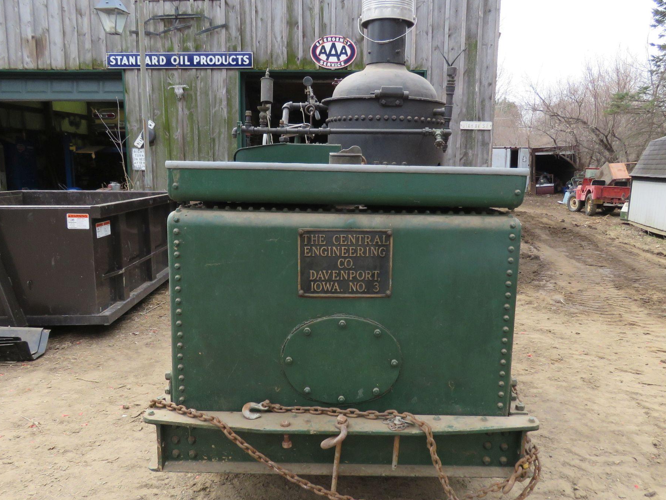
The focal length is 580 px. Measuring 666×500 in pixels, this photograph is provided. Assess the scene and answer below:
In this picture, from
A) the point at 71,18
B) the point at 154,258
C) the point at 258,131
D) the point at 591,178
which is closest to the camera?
the point at 258,131

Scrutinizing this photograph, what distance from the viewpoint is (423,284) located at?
101 inches

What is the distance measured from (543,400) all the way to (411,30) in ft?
23.1

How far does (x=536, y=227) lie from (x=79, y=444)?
14359 millimetres

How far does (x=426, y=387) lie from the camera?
2629 mm

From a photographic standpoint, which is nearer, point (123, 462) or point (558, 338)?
point (123, 462)

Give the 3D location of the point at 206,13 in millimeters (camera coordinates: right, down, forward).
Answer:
(-2082, -3883, 9798)

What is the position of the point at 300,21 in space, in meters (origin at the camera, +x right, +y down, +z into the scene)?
(-0.53, -3.75, 9.76)

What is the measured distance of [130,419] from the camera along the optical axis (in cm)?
397

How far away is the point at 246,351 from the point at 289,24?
8.30 metres

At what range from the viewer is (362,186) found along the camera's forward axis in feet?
8.19

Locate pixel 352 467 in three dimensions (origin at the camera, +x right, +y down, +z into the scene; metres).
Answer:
(0.09, 0.98, 2.58)

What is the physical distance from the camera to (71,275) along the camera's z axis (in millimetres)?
5484

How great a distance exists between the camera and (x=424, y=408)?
2.65m

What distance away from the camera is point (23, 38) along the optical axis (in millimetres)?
10048

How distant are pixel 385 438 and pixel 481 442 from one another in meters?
0.44

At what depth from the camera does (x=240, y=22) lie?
386 inches

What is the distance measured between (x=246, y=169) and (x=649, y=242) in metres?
13.4

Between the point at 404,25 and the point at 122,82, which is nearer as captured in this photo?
the point at 404,25

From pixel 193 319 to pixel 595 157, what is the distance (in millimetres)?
28233

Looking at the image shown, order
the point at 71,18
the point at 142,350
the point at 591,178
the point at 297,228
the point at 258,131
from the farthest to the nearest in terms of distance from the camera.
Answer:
the point at 591,178 → the point at 71,18 → the point at 142,350 → the point at 258,131 → the point at 297,228

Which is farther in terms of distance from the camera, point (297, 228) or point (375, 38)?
point (375, 38)

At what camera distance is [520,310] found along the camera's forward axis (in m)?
7.28
